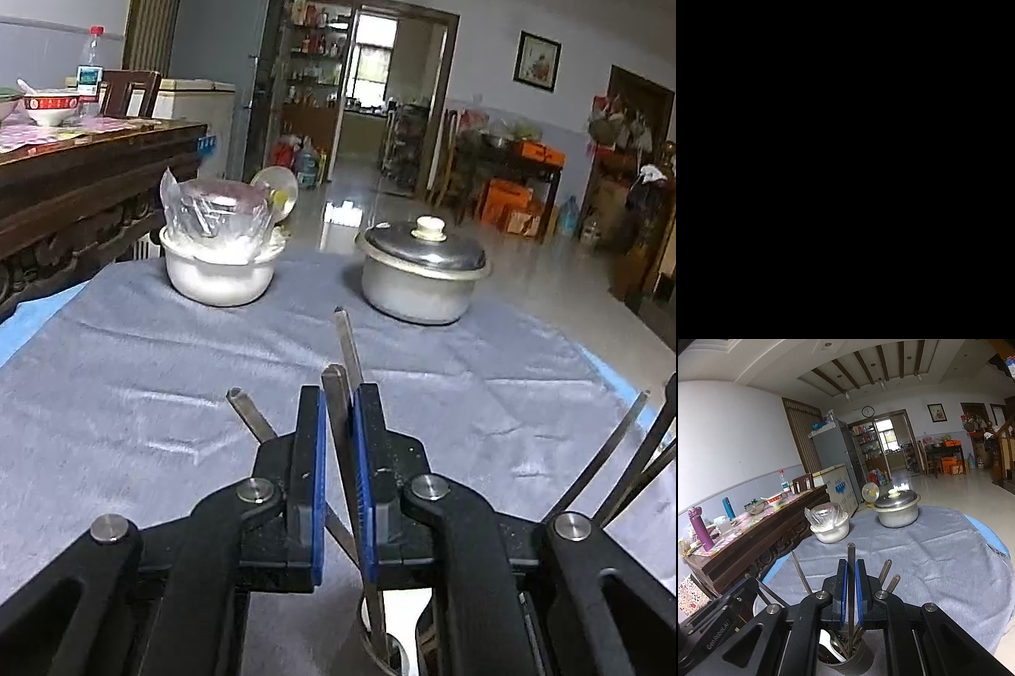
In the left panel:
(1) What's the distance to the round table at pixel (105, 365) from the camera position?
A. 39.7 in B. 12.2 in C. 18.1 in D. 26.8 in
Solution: C
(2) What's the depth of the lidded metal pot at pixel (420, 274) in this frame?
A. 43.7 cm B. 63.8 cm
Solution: B
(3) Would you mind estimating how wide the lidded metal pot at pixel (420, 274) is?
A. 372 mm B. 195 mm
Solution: B
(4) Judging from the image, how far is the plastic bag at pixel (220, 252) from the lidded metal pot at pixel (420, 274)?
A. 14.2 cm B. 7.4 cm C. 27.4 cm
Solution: C
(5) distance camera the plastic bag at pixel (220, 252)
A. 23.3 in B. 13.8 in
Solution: A
